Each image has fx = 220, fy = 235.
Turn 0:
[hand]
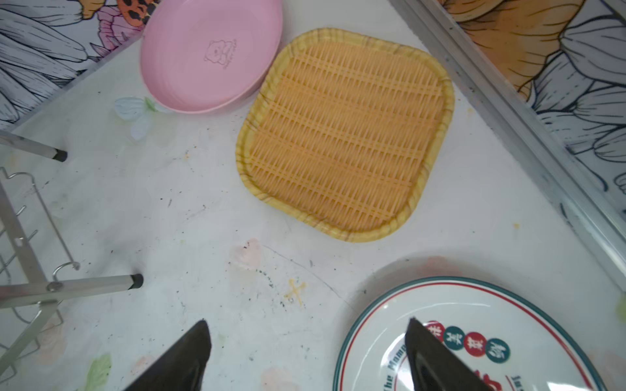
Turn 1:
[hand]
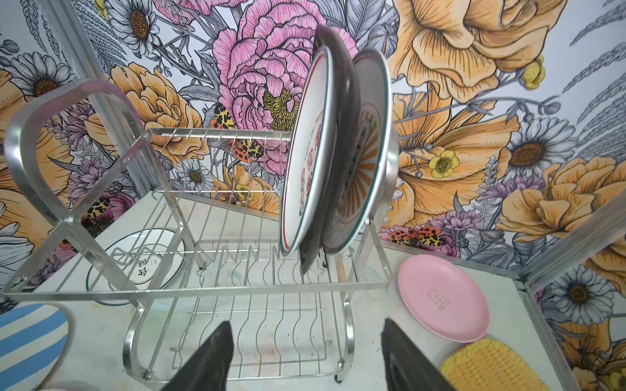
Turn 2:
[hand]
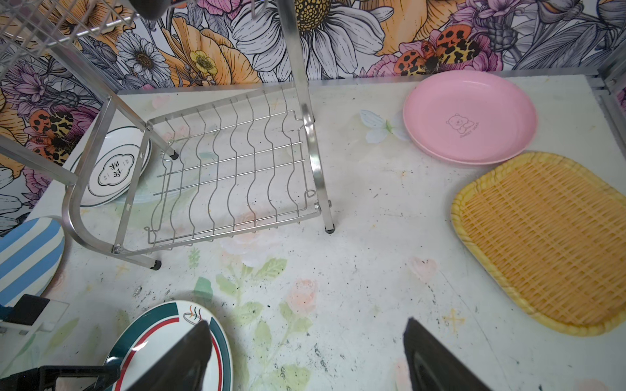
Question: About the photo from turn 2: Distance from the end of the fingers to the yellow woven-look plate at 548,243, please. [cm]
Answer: roughly 36.5 centimeters

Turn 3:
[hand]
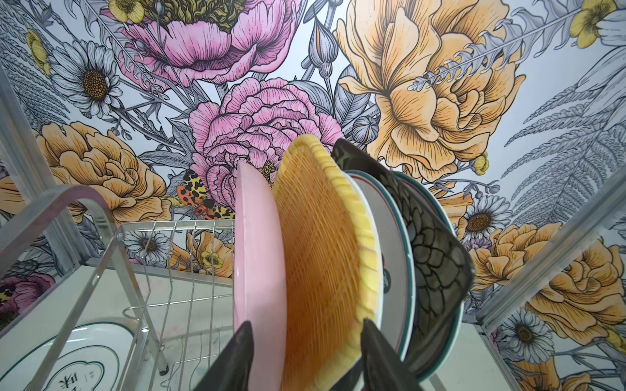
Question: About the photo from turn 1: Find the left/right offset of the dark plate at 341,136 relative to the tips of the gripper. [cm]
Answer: 2.7 centimeters to the right

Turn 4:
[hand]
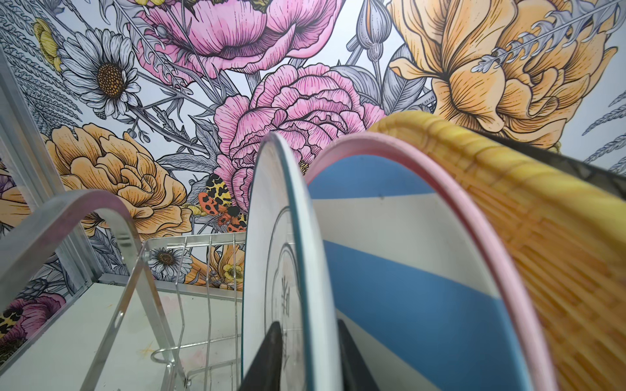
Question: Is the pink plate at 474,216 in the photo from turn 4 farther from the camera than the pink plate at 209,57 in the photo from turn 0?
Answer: no

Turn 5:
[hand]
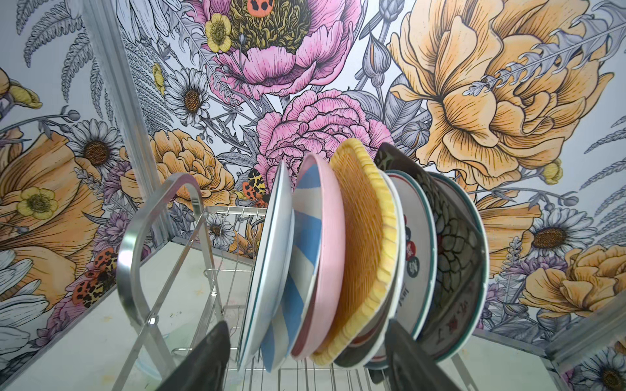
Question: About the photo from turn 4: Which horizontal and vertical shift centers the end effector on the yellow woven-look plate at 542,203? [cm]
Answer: 9.0 centimeters to the right, then 5.2 centimeters up

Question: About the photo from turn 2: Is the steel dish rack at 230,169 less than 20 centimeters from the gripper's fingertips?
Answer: no

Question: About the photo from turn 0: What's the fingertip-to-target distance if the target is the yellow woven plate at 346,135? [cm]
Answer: roughly 18.5 centimeters

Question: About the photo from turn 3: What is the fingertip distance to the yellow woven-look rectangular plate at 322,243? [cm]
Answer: roughly 7.7 centimeters

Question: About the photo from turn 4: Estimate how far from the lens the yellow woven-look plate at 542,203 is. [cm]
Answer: roughly 8.2 centimeters

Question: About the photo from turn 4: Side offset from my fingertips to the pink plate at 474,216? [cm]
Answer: 5.4 centimeters to the right

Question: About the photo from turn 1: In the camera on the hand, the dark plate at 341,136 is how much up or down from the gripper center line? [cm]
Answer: 6.0 centimeters up

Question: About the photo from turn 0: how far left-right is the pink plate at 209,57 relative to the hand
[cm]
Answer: 12.8 centimeters to the left

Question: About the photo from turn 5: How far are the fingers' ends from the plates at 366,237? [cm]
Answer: roughly 10.6 centimeters

